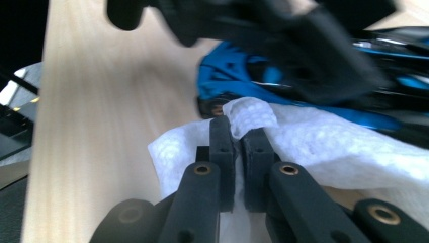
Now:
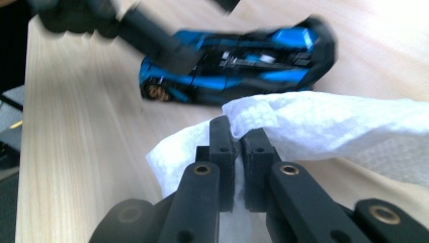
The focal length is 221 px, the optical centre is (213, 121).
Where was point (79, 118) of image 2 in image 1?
[108, 133]
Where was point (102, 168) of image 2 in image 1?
hidden
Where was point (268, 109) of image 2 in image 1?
moved
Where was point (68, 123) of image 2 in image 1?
[93, 137]
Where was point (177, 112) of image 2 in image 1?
hidden
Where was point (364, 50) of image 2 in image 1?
out of view
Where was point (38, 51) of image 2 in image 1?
[60, 30]
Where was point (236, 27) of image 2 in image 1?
hidden
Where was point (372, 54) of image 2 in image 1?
out of view
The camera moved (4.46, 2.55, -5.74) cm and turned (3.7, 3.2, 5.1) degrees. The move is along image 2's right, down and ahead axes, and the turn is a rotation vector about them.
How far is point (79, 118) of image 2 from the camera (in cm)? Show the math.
Match in image 1: (108, 133)
Lens distortion: small
Corrected for the turn = (108, 133) rotated by (-3.7, -3.2, -5.1) degrees = (94, 158)
Disparity in y = 158 - 118 = 40 px
Pixels from centre = 158 - 121 = 37 px
Depth = (focal length × move down - pixels from centre × move ahead) / disparity = (221 × 2.55 - 37 × (-5.74)) / 40 = (563.55 - (-212.38)) / 40 = 775.93 / 40 = 19.4 cm
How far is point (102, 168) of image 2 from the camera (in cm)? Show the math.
Match in image 1: hidden, so can't triangulate
Depth by eye ≈ 15.9 cm
